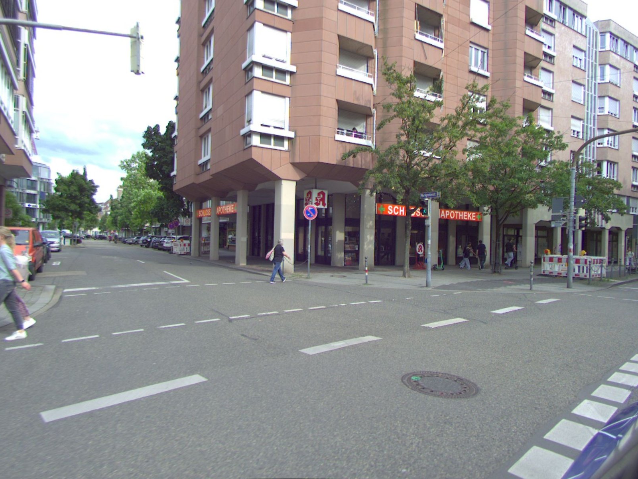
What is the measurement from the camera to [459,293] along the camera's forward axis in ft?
42.0

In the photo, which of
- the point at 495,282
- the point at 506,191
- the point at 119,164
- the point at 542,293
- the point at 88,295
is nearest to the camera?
the point at 88,295

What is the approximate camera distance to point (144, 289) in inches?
446

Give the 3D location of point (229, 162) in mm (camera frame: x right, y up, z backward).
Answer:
(-4551, 3763, -19722)

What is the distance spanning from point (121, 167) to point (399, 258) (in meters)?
46.2

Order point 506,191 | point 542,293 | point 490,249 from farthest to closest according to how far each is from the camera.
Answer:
point 490,249 → point 506,191 → point 542,293

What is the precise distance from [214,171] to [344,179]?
720cm

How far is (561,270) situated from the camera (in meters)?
21.0

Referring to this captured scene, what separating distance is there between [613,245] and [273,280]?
34546 millimetres

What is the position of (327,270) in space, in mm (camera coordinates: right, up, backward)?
(435, -1469, -19854)

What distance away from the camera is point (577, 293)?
45.9ft

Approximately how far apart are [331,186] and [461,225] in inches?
468

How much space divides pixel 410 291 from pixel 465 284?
400 centimetres

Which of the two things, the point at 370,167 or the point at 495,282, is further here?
the point at 370,167

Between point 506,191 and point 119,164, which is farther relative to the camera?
point 119,164

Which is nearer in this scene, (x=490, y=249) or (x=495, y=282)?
(x=495, y=282)

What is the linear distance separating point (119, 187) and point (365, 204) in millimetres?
64810

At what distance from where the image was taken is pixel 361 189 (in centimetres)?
1816

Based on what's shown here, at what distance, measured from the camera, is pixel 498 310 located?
9.60 metres

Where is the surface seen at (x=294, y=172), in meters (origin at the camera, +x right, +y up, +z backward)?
(-1.14, 3.01, -18.43)

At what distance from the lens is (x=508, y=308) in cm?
996

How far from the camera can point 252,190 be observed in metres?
27.6

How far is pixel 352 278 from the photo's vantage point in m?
16.7
